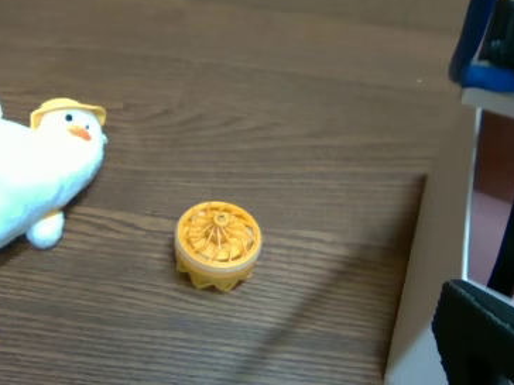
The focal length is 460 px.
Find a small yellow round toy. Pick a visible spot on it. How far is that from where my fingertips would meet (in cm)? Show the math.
Where the fingertips would meet: at (210, 295), depth: about 9.5 cm
Small yellow round toy: at (218, 230), depth: about 27.5 cm
Forward = object depth - fingertip depth = 27.5 - 9.5 = 18.0 cm
Right of the fingertips: about 0.3 cm
Down from the fingertips: about 2.5 cm
Total distance = sqrt(forward^2 + right^2 + down^2) = sqrt(18.0^2 + 0.3^2 + 2.5^2) = 18.2 cm
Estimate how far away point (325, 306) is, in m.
0.27
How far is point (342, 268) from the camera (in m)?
0.29
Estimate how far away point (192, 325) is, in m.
0.25
